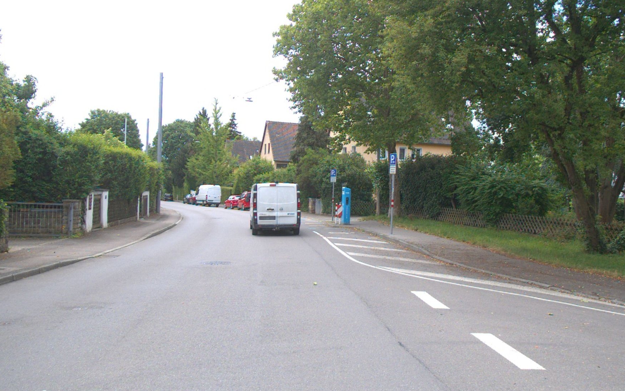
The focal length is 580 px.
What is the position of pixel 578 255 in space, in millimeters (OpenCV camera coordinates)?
(7471, 1610, 16150)

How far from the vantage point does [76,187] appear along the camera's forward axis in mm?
18937

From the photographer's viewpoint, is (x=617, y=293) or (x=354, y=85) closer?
(x=617, y=293)

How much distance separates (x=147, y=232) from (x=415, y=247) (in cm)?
1017

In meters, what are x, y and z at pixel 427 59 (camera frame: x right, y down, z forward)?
(3.06, -3.45, 15.33)

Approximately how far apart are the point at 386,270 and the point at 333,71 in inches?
730

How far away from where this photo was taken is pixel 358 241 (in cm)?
2021

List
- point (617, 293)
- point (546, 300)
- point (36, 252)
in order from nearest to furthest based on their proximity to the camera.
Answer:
point (546, 300) → point (617, 293) → point (36, 252)

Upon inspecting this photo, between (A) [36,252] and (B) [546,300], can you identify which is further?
(A) [36,252]

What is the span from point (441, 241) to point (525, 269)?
6189 mm

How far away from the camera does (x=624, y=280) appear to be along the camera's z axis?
11528 mm

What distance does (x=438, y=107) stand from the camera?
55.3 feet

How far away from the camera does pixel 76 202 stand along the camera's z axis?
18654mm

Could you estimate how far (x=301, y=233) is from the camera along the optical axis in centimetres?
2332

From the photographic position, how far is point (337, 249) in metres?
16.9

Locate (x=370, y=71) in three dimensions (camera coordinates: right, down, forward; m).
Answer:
(2.99, -6.04, 29.63)

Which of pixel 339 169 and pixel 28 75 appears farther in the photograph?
pixel 339 169

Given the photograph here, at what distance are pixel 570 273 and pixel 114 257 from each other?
10.6 meters

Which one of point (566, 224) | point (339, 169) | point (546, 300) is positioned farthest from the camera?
point (339, 169)

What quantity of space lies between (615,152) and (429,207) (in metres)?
15.4

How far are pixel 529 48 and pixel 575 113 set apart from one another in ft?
8.34

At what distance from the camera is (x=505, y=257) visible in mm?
15012

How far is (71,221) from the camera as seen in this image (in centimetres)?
1858
